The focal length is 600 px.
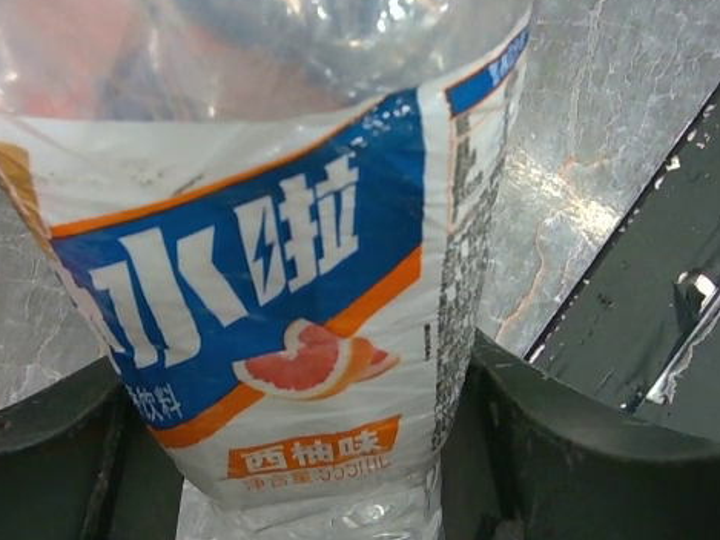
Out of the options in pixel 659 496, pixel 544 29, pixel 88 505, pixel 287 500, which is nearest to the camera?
pixel 659 496

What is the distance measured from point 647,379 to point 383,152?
31.4cm

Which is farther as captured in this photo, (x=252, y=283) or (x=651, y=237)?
(x=651, y=237)

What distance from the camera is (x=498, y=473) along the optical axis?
0.299 ft

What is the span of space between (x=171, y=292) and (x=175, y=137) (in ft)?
0.06

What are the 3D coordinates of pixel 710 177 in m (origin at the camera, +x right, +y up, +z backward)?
(0.178, 0.048, -0.315)

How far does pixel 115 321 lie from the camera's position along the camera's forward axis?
0.07 meters

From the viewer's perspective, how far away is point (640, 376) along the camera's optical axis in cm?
32.4

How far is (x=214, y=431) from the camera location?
81 mm

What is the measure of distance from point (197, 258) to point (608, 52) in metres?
0.30

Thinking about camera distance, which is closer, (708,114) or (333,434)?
(333,434)

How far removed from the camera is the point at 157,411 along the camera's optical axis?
0.265 ft

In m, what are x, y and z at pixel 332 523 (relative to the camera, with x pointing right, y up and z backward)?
(-0.005, -0.045, -0.109)

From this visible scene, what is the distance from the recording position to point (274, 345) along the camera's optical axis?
0.07 meters

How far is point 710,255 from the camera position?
31.9cm

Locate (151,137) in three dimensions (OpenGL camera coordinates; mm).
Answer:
(-19, 12, -52)

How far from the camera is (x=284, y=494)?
0.314 feet

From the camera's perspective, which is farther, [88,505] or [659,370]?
[659,370]

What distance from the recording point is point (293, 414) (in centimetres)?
7.8

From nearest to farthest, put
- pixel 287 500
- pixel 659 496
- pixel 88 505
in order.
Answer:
1. pixel 659 496
2. pixel 88 505
3. pixel 287 500

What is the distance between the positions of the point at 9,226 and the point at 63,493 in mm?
275

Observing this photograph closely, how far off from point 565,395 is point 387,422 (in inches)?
1.14
